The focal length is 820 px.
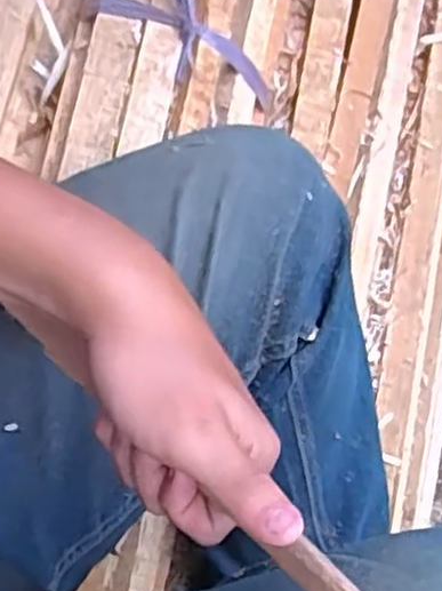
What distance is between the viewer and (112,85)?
63.2 cm

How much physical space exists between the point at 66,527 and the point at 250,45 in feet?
1.37

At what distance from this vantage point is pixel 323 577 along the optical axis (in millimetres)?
278

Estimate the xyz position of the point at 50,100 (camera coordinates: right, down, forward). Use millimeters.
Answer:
(-124, -142, 675)

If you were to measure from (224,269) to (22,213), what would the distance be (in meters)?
0.15

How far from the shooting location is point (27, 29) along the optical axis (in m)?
0.71

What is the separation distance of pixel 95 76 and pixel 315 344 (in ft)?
0.91

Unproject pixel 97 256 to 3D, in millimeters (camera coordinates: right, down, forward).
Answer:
(-45, -13, 324)

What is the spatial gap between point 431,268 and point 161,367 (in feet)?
1.81

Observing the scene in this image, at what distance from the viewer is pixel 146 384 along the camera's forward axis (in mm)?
306

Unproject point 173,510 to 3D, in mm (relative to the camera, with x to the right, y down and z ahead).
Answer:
(-20, 89, 334)

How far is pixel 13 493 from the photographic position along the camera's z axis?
0.42m

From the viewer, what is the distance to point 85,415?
1.435ft

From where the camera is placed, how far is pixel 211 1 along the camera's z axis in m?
0.66

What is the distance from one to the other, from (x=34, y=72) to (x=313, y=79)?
233mm

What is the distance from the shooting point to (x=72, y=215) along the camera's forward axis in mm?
331

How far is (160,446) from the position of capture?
0.30m
